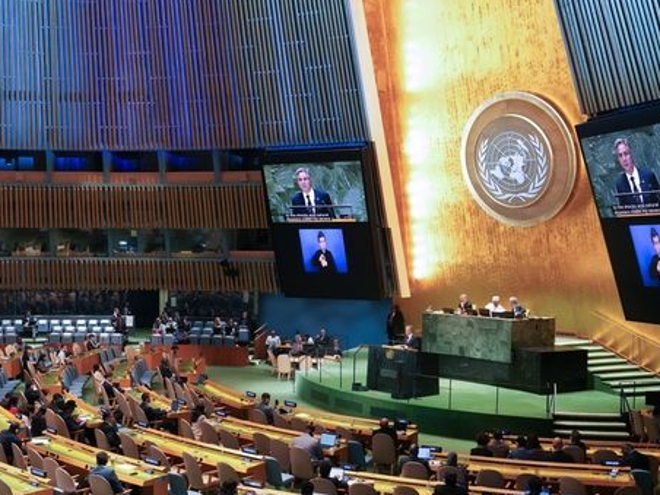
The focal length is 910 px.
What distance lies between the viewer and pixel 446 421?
16.0 m

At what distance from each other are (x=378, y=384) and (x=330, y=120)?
9555 mm

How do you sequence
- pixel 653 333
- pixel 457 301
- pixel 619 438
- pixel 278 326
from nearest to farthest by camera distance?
pixel 619 438 < pixel 653 333 < pixel 457 301 < pixel 278 326

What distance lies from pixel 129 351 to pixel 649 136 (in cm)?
1434

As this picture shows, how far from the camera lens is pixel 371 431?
1372cm

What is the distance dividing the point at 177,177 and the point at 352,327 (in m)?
7.62

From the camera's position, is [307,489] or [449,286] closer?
[307,489]

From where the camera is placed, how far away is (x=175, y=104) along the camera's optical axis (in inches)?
1100

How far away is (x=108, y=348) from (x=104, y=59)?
380 inches

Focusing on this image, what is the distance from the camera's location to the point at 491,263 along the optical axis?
21726 mm

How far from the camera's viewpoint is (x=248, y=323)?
28.9 m

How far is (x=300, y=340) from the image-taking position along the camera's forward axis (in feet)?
79.4

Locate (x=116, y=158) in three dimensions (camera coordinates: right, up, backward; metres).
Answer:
(-7.22, 3.01, -30.32)

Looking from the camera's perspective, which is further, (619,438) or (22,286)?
(22,286)

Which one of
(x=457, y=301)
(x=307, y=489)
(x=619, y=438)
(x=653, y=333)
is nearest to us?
(x=307, y=489)

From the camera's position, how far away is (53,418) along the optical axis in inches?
520

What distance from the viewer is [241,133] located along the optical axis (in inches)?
1078

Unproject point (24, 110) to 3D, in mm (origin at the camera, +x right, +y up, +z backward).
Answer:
(-9611, 4321, -28052)

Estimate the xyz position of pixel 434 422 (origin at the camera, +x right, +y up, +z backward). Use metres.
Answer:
(1.83, -3.09, -16.15)

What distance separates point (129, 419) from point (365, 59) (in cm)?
1298

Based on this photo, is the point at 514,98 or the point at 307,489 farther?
the point at 514,98

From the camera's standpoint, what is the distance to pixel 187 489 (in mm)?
10377

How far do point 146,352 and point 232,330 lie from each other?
3849 mm
